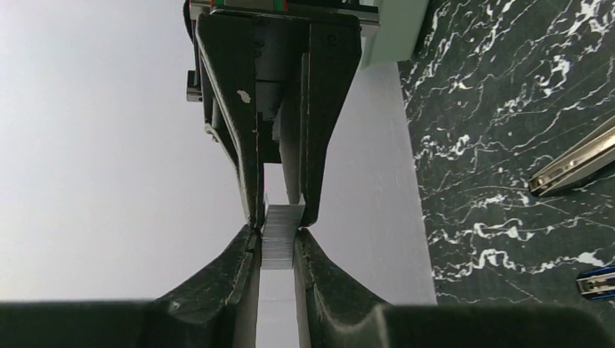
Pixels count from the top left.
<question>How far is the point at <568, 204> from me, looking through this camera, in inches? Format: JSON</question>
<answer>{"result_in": 15.9}</answer>
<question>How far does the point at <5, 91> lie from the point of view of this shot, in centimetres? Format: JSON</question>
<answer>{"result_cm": 72.1}</answer>
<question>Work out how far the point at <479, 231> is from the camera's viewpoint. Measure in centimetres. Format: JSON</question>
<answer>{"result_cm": 56.2}</answer>
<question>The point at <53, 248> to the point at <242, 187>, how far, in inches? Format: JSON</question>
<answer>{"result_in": 27.0}</answer>
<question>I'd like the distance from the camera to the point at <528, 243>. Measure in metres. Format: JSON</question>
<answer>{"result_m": 0.464}</answer>
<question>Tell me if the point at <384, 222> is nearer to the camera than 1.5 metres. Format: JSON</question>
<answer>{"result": true}</answer>
